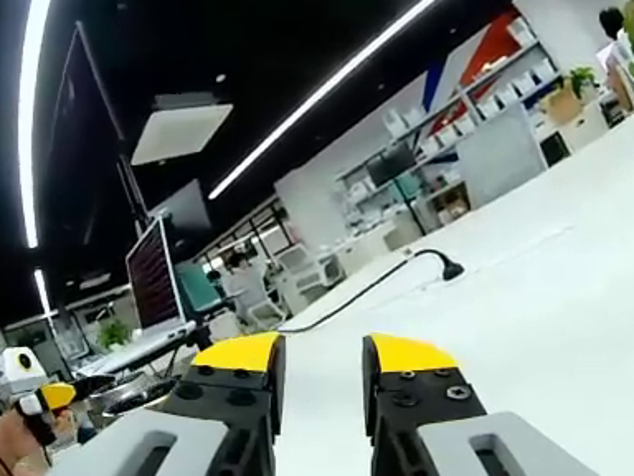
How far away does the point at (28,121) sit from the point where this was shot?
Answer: The point at (28,121) sits about 72.1 inches away.
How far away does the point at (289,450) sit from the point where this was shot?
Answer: The point at (289,450) sits about 10.6 inches away.
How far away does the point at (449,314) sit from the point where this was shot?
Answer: The point at (449,314) sits about 15.5 inches away.
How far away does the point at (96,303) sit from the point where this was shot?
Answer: The point at (96,303) sits about 186.4 inches away.
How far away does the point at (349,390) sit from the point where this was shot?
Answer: The point at (349,390) sits about 13.5 inches away.
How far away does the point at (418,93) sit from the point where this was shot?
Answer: The point at (418,93) sits about 192.4 inches away.
